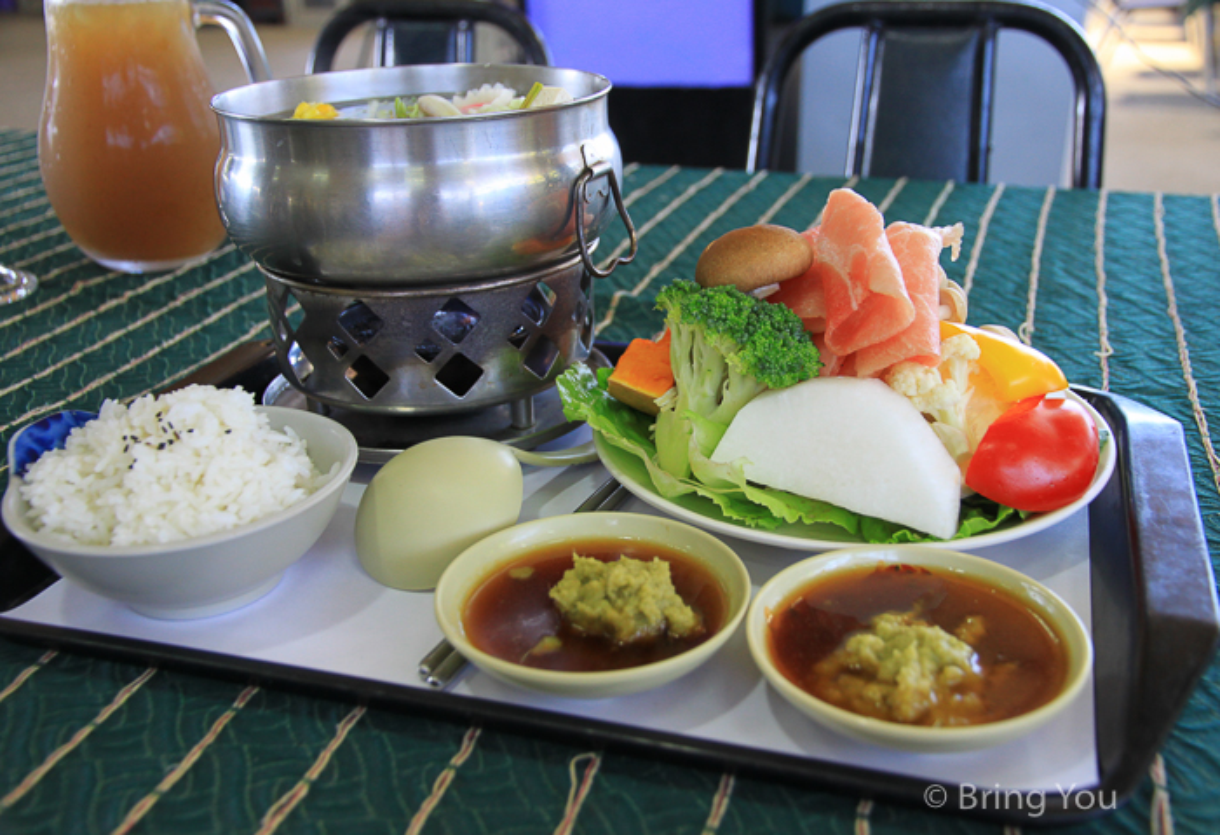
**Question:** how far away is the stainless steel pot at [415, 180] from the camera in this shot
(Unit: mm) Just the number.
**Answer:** 498

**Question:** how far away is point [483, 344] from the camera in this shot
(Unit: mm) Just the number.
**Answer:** 544

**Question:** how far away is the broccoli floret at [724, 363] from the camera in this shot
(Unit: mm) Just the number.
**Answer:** 526

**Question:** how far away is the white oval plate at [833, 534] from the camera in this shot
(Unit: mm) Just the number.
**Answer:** 502

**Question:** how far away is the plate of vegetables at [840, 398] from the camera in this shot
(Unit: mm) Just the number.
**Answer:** 504

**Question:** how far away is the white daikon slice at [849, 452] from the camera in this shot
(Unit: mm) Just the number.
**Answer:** 497

